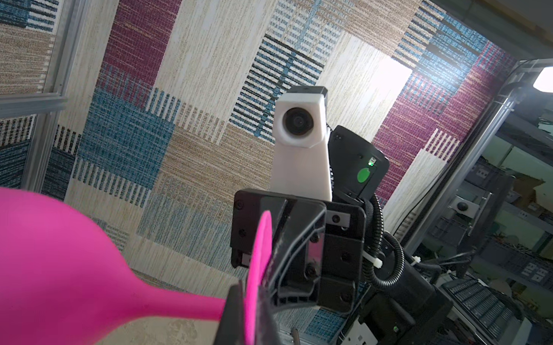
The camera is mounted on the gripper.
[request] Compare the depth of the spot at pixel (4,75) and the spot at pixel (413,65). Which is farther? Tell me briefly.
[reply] The spot at pixel (413,65) is deeper.
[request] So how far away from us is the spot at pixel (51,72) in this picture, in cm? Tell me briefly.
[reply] About 52.9 centimetres from the camera.
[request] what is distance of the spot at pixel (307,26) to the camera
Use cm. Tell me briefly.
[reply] Roughly 58.2 centimetres.
